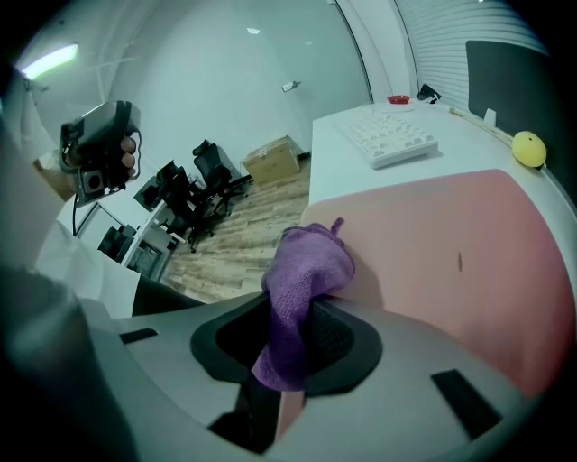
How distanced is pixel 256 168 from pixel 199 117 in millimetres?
1292

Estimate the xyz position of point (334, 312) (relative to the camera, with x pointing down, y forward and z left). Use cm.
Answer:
(5.1, 7.2, -2.7)

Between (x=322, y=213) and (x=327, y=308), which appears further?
(x=322, y=213)

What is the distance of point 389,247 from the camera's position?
4.81 inches

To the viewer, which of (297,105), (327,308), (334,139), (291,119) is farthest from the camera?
(291,119)

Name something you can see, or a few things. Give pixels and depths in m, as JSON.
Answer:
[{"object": "cloth", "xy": [305, 267], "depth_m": 0.098}]

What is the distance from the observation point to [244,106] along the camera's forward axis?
55.60 inches

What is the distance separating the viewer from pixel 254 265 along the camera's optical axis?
1.18 m

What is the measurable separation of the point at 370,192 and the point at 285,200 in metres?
1.40

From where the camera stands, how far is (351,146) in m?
0.27

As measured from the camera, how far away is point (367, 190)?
0.587 feet

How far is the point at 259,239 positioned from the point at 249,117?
5.443 ft

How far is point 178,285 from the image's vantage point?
150.1 centimetres

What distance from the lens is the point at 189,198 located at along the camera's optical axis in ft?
5.04

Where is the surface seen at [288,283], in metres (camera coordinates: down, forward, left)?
(0.040, 0.094, 0.000)

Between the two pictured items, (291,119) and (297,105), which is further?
(291,119)

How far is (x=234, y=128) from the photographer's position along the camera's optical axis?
167.7 cm

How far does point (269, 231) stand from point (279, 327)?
1282 mm
